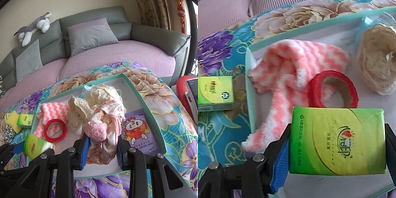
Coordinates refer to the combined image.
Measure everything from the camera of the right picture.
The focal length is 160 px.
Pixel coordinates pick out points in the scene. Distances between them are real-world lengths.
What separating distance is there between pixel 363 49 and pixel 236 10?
0.440 meters

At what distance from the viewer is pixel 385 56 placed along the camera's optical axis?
0.149 meters

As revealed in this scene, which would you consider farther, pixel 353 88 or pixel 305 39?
pixel 305 39

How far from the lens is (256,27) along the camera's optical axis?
0.303 metres

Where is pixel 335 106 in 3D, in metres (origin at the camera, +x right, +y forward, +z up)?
(0.043, 0.174, -0.009)

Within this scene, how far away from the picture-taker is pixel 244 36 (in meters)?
0.295

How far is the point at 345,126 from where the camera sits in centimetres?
9.8

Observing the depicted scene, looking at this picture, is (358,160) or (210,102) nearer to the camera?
(358,160)

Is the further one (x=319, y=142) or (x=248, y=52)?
(x=248, y=52)

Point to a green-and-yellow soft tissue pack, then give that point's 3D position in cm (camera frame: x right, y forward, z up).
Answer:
[337,141], at (2.4, 9.5, -2.7)

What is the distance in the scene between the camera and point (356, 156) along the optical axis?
0.090 meters

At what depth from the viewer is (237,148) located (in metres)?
0.182

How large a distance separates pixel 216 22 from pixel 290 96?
1.285ft

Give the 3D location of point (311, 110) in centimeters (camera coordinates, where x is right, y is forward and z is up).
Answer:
(1.0, 10.6, -0.8)

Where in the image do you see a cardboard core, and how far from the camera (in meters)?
(334, 89), 0.178 meters

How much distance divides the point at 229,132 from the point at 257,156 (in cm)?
12.8

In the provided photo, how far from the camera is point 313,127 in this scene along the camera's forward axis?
0.102 metres

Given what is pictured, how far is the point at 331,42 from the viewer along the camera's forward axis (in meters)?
0.230
